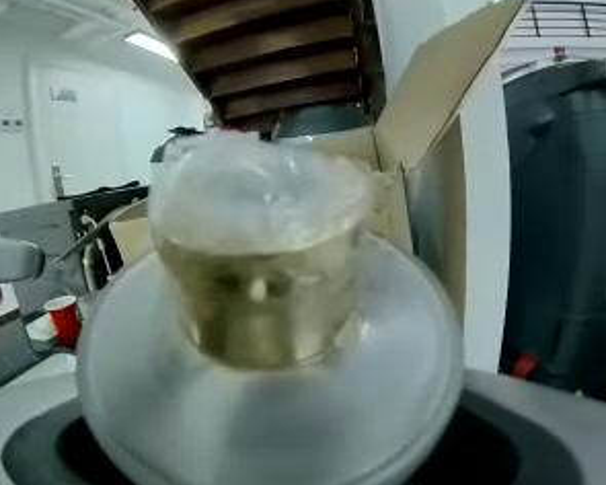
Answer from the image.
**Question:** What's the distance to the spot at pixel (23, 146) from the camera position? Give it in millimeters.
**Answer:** 1839 mm

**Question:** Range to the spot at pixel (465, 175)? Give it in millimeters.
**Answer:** 574 mm

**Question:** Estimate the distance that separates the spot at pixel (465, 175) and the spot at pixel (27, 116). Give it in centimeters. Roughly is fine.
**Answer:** 297 cm

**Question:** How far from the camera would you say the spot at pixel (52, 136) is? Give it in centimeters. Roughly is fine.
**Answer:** 210 cm

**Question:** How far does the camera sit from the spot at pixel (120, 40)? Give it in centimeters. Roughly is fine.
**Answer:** 265 cm

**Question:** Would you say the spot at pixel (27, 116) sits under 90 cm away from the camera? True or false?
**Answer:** false

